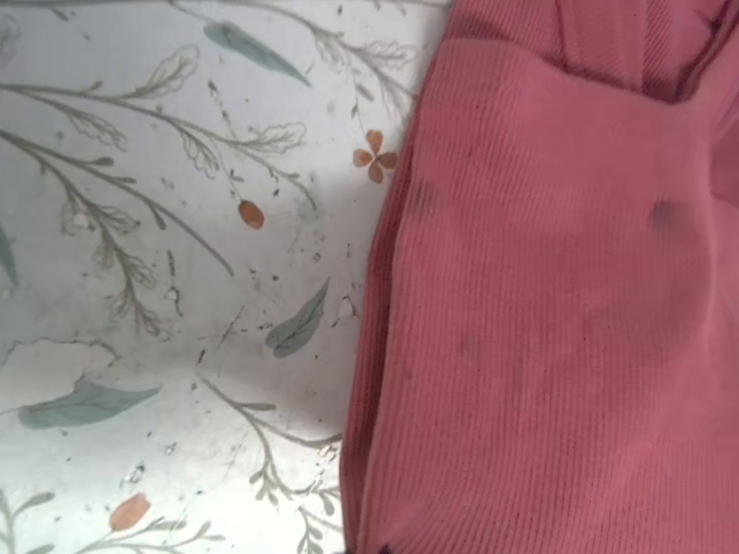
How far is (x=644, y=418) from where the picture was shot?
13.2 cm

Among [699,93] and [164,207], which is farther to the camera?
[699,93]

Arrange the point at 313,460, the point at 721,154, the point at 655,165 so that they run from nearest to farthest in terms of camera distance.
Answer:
1. the point at 313,460
2. the point at 655,165
3. the point at 721,154

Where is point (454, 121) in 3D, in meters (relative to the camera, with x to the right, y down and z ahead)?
(0.025, -0.044, 0.147)

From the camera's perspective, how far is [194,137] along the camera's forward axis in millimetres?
124

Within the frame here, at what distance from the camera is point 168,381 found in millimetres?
127

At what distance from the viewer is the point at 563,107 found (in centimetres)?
15.8

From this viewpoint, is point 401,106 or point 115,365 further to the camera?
point 401,106

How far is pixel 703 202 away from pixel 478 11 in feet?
0.344

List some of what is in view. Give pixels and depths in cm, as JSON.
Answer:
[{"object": "ribbed cloth", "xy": [569, 332], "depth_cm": 14.1}]

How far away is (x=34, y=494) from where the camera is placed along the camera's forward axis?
115 millimetres

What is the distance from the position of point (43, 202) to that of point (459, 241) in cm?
10.8

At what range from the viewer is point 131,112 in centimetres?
11.7

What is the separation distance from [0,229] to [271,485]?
96 mm

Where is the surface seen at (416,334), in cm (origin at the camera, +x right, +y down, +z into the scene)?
(1.3, 1.5, 13.0)

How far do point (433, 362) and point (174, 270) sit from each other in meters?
0.073

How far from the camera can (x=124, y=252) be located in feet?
0.392

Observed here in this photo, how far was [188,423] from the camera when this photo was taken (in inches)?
5.12
